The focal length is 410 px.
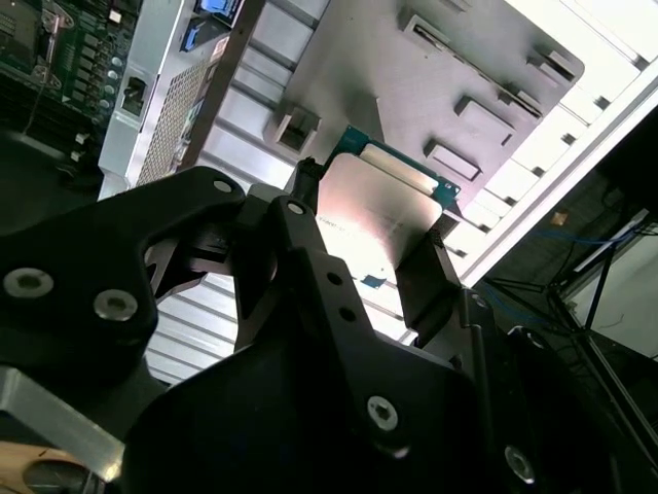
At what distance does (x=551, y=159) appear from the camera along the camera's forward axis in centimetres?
40.3

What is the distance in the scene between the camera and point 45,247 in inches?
2.75

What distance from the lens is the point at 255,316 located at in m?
0.10

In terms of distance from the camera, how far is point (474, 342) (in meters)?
0.10

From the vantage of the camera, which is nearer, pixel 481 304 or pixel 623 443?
pixel 623 443

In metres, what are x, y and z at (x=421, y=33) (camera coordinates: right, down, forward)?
(0.074, -0.167, 0.322)

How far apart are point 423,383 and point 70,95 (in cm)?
40.3

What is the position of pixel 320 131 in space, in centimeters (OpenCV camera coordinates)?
(-0.7, -10.7, 38.6)

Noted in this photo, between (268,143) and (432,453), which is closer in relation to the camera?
(432,453)

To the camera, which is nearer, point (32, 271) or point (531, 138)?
point (32, 271)

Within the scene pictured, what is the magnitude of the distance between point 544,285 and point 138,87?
1.56 meters

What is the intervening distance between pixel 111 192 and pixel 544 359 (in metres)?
0.26

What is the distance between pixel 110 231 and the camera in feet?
0.26

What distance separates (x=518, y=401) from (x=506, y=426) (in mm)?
10

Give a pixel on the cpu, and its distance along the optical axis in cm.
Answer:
[375,206], 15.6 cm

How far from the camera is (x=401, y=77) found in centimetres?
35.8

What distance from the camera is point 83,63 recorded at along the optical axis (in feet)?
1.11

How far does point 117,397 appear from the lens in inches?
2.47

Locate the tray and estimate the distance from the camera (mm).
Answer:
(442,63), 349 mm
